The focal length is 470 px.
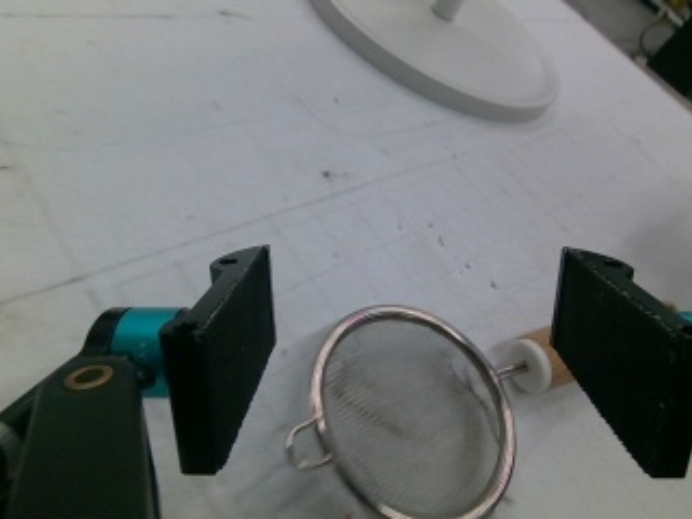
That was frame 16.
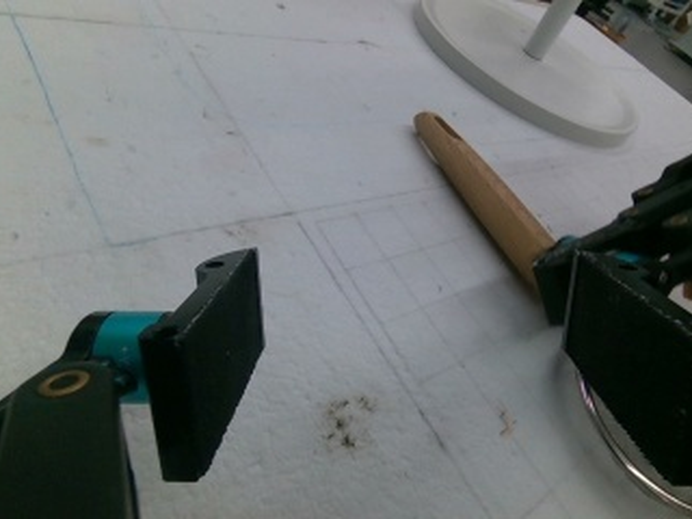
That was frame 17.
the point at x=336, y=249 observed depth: 178 millimetres
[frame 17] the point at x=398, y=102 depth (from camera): 270 millimetres
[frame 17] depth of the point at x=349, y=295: 165 millimetres
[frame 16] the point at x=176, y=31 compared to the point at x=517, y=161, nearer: the point at x=176, y=31
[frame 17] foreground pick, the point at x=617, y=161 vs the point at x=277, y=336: the point at x=277, y=336
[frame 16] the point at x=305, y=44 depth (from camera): 268 millimetres
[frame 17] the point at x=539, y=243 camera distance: 194 millimetres
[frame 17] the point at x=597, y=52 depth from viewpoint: 527 millimetres
